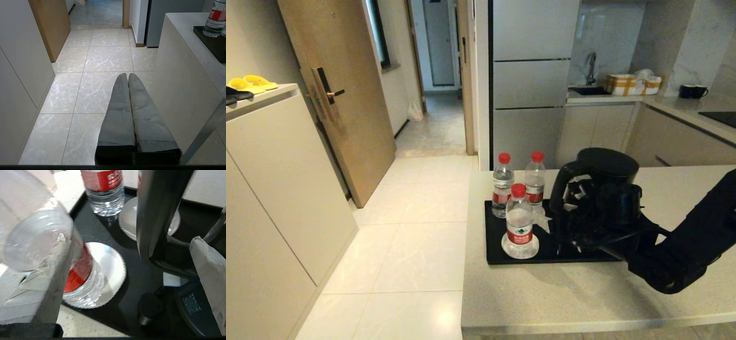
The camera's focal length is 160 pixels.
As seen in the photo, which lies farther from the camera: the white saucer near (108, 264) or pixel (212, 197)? pixel (212, 197)
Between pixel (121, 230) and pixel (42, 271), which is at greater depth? pixel (121, 230)
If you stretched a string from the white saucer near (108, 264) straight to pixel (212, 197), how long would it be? 229 mm
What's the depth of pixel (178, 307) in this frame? 195 mm
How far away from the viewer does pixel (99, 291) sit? 204 mm
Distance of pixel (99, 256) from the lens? 232 mm
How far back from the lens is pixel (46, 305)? 73 mm
